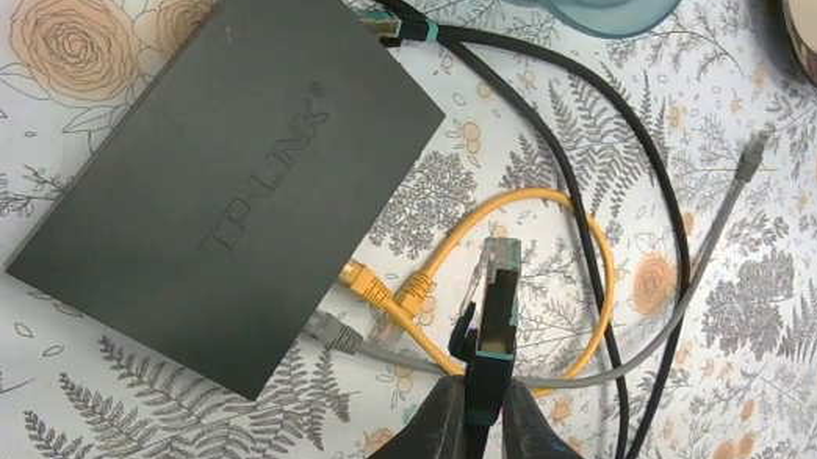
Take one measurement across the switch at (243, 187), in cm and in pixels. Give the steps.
True span ≈ 15.6 cm
Edges: (126, 336), (366, 31)
Span in pixels = √((366 - 126)² + (336 - 31)²) = 388 px
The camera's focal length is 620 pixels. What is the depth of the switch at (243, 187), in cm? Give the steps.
Distance = focal length × true span / span in pixels = 620 × 15.6 / 388 = 24.9 cm
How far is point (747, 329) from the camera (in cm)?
55.8
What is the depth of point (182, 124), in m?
0.22
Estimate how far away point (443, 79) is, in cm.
31.6
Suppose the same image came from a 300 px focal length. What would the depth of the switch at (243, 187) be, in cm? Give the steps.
Distance = focal length × true span / span in pixels = 300 × 15.6 / 388 = 12.1 cm
